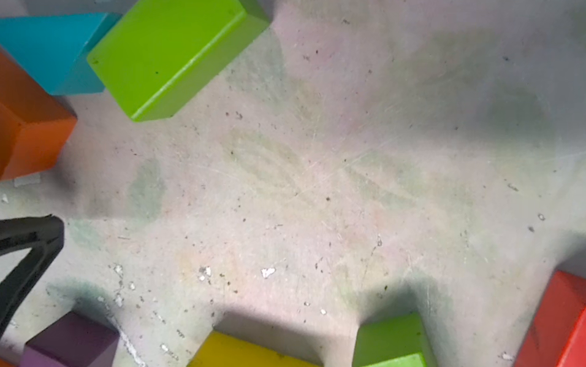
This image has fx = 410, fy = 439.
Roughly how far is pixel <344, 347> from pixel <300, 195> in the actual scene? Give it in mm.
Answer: 72 mm.
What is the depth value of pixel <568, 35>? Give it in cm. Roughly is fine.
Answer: 15 cm.
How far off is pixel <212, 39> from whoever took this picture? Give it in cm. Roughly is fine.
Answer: 15 cm.
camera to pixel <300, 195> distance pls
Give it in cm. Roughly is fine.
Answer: 19 cm.
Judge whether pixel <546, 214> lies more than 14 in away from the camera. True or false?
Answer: False.
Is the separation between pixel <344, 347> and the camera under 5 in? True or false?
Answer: False.
